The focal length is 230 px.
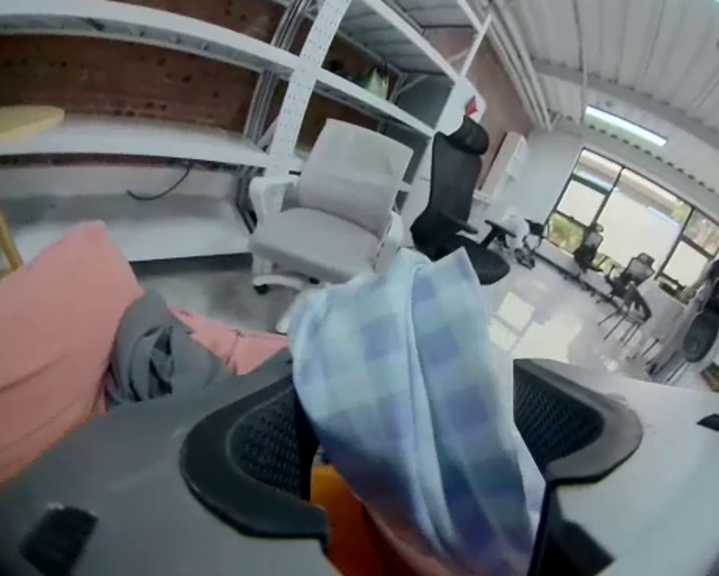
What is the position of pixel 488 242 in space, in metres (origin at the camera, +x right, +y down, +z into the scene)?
(0.898, -0.303, 1.462)

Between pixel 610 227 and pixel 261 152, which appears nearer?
pixel 261 152

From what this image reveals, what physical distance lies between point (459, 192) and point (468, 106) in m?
0.861

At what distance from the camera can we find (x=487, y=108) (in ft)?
7.821

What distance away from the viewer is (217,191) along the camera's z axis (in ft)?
4.782

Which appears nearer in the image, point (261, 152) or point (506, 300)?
point (261, 152)

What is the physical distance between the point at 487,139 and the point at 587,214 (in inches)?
169.22

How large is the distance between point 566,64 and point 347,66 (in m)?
3.098

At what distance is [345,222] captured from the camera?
1.181 metres

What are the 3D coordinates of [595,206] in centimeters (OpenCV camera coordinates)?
(466.5, -150.7, 306.3)

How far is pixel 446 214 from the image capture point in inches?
41.16

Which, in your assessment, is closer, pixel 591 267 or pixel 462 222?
pixel 462 222

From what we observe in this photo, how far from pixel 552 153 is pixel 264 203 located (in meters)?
5.450

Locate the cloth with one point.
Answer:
[417,352]

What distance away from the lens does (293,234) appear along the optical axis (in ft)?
3.068

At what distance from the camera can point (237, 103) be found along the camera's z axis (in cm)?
119.1

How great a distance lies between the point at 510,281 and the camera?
8.782 feet

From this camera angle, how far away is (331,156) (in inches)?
41.55
